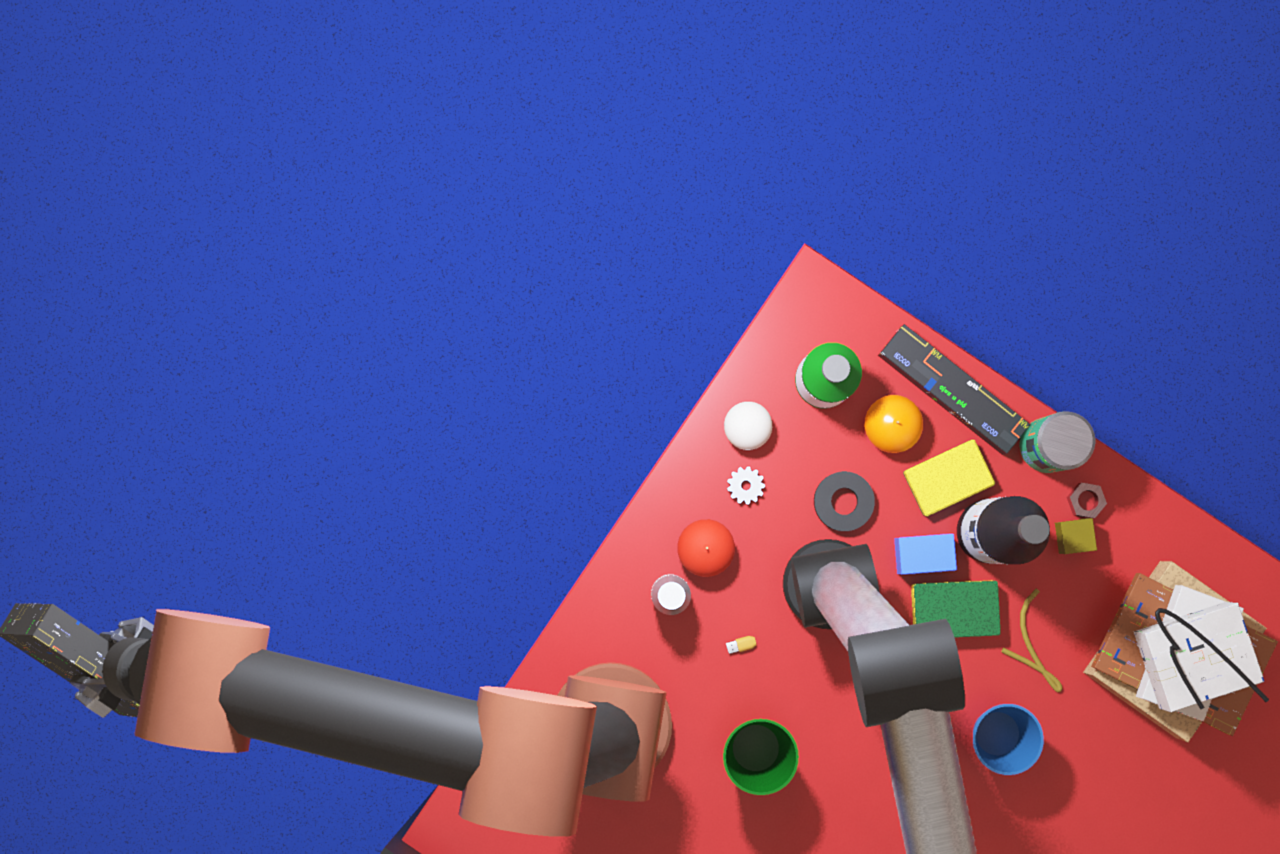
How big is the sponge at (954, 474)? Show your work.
Physical size ≈ 9.3 cm
Edge pixels: (913, 494), (984, 461)
Apparent size = √((984 − 913)² + (494 − 461)²) = 78 px
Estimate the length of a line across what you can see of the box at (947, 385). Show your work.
Physical size ≈ 19.1 cm
Edge pixels: (890, 339), (1017, 440)
Apparent size = √((1017 − 890)² + (440 − 339)²) = 162 px
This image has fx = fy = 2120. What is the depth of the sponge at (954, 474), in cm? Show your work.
Distance = focal length × physical size / apparent size = 2120 × 9.3 / 78 = 252.8 cm
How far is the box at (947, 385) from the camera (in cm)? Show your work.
Distance = focal length × physical size / apparent size = 2120 × 19.1 / 162 = 250.0 cm
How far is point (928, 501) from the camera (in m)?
2.50
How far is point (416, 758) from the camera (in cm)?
194.0
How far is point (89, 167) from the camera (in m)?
3.22
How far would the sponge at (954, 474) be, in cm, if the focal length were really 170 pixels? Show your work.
Distance = focal length × physical size / apparent size = 170 × 9.3 / 78 = 20.3 cm
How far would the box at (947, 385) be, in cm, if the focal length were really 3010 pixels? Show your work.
Distance = focal length × physical size / apparent size = 3010 × 19.1 / 162 = 354.9 cm
